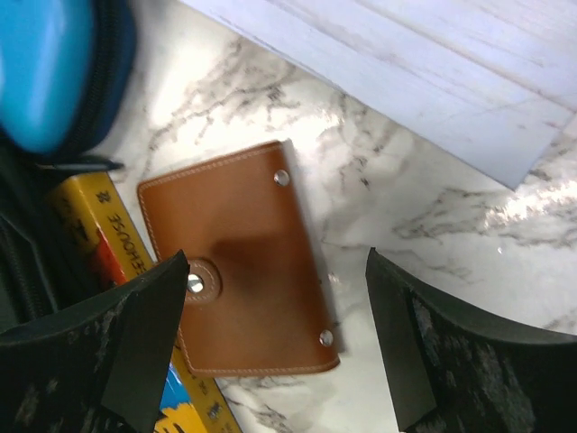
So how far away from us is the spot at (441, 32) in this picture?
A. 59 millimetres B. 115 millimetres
B

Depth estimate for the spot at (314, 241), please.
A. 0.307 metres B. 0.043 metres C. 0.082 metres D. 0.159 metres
D

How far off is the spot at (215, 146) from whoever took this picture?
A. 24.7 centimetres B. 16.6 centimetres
B

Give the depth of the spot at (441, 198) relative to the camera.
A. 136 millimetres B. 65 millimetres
A

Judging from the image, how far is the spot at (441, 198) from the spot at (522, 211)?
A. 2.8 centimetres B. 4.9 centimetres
A

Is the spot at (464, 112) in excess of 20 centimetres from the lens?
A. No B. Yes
A

